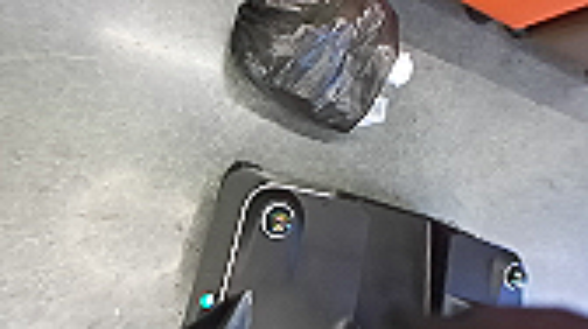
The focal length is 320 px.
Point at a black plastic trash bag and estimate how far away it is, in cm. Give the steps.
Position in the image: (309, 64)
Endpoints: (243, 66), (393, 66)
Size in pixels = 393 - 243 = 150 px
Real size: about 30.2 cm
Depth = focal length * real size / size in pixels = 320 * 30.2 / 150 = 64.4 cm
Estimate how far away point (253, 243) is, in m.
0.48
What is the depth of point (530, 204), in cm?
114.8
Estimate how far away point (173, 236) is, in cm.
73.7
